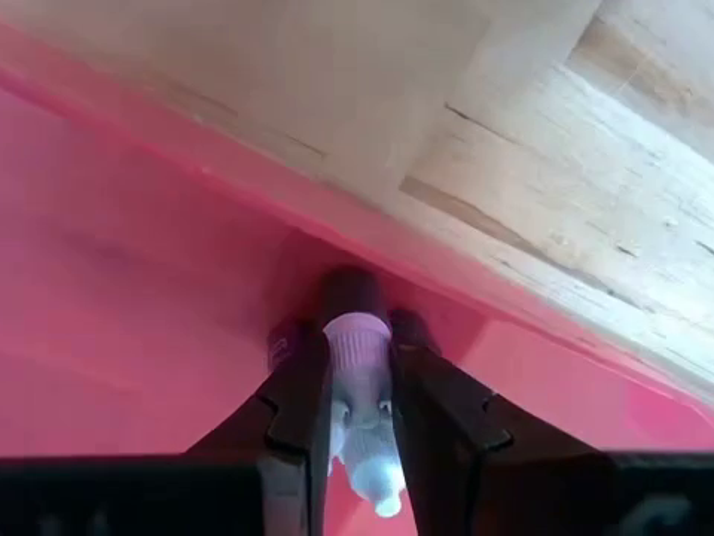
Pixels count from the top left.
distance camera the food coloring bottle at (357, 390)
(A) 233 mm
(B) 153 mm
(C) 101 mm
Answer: C
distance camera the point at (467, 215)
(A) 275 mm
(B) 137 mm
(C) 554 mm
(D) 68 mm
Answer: B
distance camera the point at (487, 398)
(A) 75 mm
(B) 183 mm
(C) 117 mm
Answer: A
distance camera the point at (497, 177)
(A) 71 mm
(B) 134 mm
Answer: B
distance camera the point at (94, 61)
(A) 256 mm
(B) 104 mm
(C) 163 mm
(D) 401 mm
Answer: B
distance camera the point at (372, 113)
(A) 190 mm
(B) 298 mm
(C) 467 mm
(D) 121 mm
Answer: D
